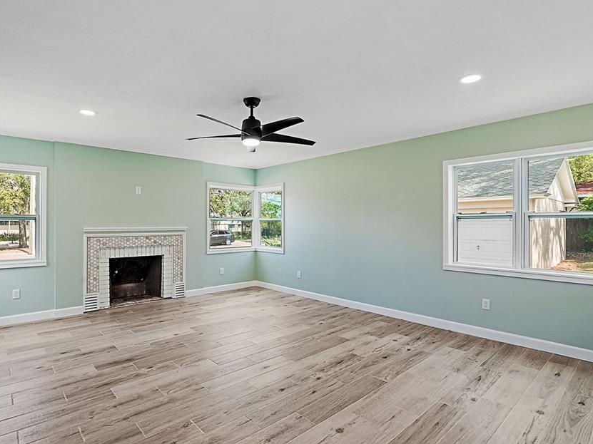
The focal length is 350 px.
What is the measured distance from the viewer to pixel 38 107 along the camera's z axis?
3365 mm

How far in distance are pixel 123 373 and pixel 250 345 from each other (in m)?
1.33

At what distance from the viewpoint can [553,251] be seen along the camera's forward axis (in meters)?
3.99

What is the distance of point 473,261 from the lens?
4507mm

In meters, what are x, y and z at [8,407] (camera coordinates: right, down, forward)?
(-2.14, 1.38, 2.41)

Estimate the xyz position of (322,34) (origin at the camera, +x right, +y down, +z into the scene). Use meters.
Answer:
(0.16, -1.18, 2.23)

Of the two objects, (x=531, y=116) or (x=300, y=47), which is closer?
(x=300, y=47)

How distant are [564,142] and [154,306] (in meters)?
5.76

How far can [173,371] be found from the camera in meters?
3.11

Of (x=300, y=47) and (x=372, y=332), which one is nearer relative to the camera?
(x=300, y=47)

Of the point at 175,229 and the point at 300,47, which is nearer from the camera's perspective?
the point at 300,47

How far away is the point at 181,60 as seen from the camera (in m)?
2.50

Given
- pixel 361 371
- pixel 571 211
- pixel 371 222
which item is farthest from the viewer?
pixel 371 222

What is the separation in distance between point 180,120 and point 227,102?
837 millimetres

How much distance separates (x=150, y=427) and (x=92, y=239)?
379 cm

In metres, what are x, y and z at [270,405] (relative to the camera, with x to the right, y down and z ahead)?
(-0.20, 1.39, 2.60)

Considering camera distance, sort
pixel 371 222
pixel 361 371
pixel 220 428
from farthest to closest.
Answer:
pixel 371 222 > pixel 361 371 > pixel 220 428

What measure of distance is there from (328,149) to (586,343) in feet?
12.7

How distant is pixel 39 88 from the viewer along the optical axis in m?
2.90

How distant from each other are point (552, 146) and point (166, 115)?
13.5ft

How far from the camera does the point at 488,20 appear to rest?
216 centimetres

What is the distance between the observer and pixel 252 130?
3.19m

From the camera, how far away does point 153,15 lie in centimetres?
195
